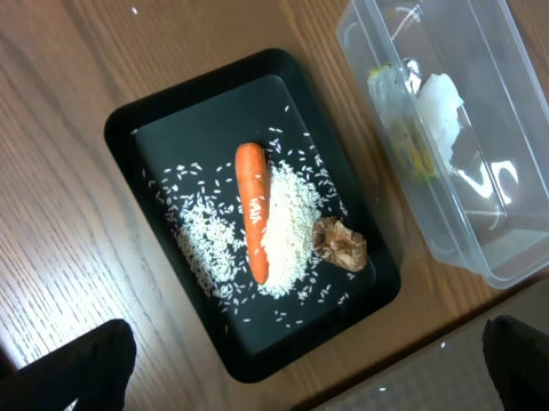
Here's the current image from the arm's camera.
<question>Say whether point [485, 312] is located less than 0.8 m from the camera that shot this.
A) Yes
B) No</question>
<answer>A</answer>
<question>Estimate how far from the lens point [102, 300] is.
A) 1.72 m
B) 0.79 m
C) 0.36 m</question>
<answer>C</answer>
<question>Depth reading at point [64, 260]?
A) 0.18 m
B) 0.36 m</question>
<answer>B</answer>
<question>Determine whether point [203, 146] is located at a distance greater than 0.8 m from the camera.
A) Yes
B) No</question>
<answer>B</answer>
<question>What is the distance between the camera and point [325, 99]?
A) 1.64 m
B) 0.81 m
C) 0.20 m
D) 0.40 m</question>
<answer>D</answer>
<question>quick q: point [464, 79] under 0.2 m from the cam?
A) No
B) Yes</question>
<answer>A</answer>
<question>Please tell me the depth of point [373, 244] as seen from the camera.
A) 0.38 m
B) 0.25 m
C) 0.16 m
D) 0.11 m</question>
<answer>A</answer>
